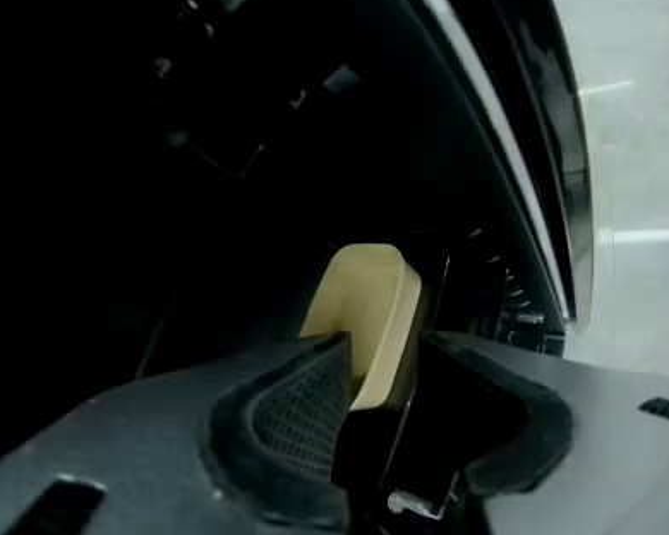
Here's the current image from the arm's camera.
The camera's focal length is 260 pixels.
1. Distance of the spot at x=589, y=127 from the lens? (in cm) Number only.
66.6
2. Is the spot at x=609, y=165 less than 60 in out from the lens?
Yes.
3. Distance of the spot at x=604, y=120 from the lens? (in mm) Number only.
614
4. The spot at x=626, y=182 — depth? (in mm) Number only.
539
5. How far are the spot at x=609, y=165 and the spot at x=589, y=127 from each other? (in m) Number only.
0.231
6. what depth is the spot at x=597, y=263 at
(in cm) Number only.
59.2
